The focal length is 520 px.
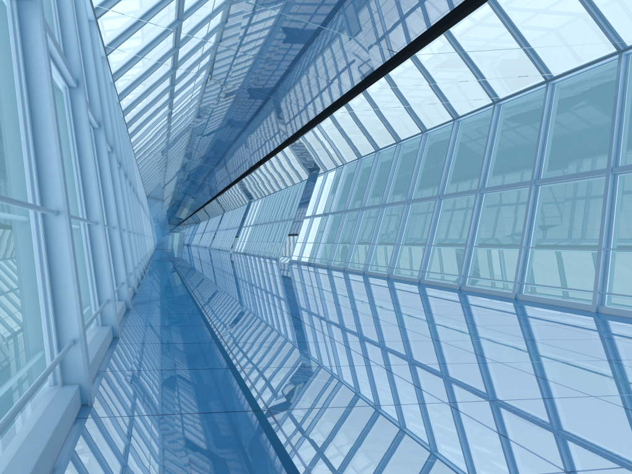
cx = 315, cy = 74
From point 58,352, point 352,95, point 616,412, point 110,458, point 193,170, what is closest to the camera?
point 110,458

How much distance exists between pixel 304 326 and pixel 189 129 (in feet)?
36.8

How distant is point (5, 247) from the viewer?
625 inches

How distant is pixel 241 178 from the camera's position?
2395 centimetres

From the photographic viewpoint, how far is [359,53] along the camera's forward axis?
801cm

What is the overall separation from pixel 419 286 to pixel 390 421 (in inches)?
406

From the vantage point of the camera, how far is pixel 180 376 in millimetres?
3303

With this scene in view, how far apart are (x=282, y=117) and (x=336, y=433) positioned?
10072 millimetres

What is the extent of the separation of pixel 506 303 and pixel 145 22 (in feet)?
25.3

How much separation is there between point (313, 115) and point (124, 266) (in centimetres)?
592

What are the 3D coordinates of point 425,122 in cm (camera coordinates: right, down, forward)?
(312, 138, 1490)

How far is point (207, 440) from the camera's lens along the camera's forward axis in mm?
2246

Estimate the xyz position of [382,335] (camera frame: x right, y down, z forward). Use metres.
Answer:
(0.65, 2.57, 5.14)

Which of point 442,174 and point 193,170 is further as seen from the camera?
point 193,170

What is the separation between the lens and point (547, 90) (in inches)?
452

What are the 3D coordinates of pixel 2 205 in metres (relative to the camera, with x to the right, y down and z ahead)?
(-10.38, 4.34, 17.29)

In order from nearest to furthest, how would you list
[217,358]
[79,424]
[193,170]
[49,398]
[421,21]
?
[79,424] → [217,358] → [421,21] → [193,170] → [49,398]

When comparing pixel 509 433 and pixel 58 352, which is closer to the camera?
pixel 509 433

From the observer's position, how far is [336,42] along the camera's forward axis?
785cm

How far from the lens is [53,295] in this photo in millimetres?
2771

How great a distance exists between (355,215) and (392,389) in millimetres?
35892

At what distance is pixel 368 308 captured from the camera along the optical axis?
7.34 metres
